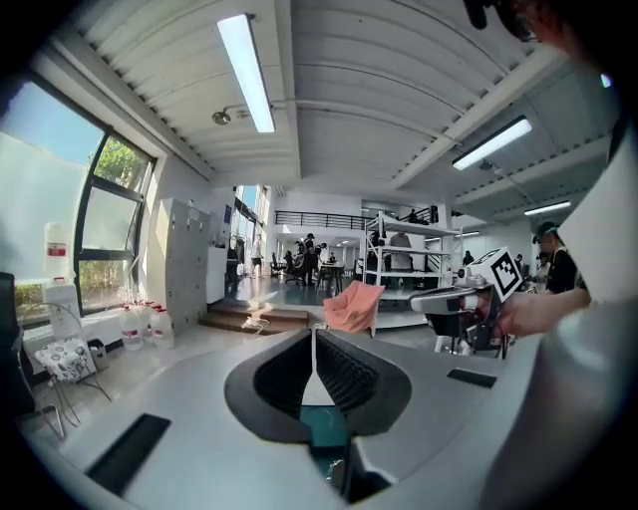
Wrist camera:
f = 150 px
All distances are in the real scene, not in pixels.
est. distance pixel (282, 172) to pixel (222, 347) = 2.97 m.
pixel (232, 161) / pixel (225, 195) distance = 1.26 m.
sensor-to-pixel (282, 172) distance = 2.59 m.
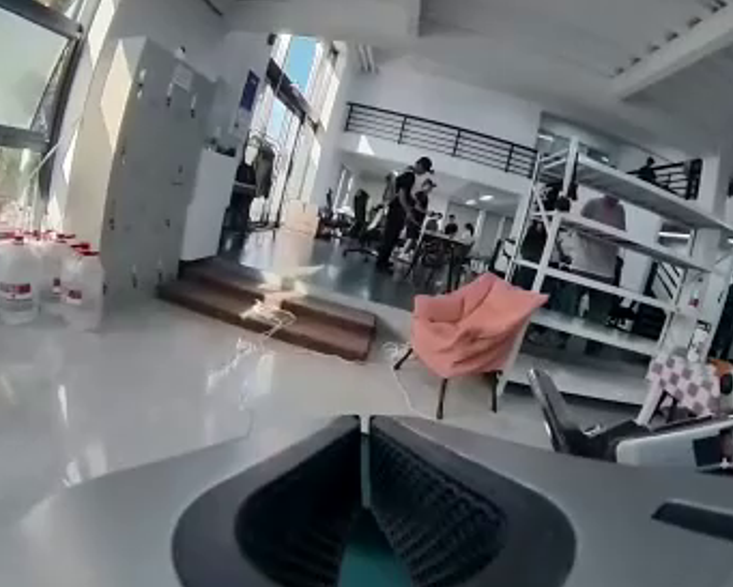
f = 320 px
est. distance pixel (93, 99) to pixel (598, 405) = 4.46 m.
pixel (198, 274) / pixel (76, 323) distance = 1.18 m.
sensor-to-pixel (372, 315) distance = 2.88 m.
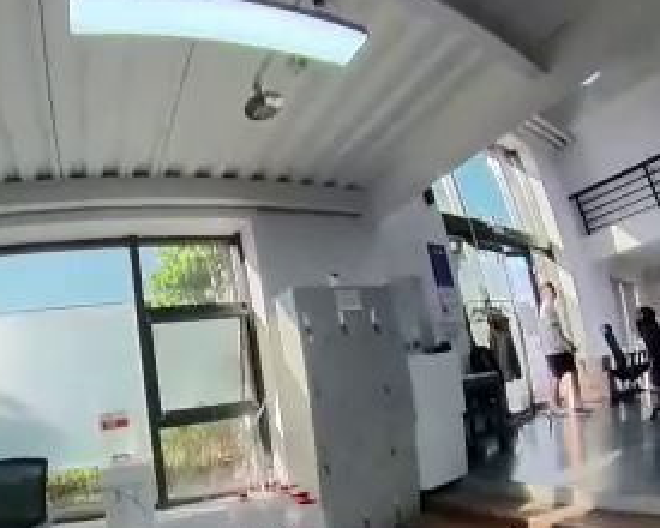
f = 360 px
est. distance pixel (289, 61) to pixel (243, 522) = 2.76 m.
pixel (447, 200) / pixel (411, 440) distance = 3.58 m.
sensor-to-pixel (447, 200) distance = 5.31 m.
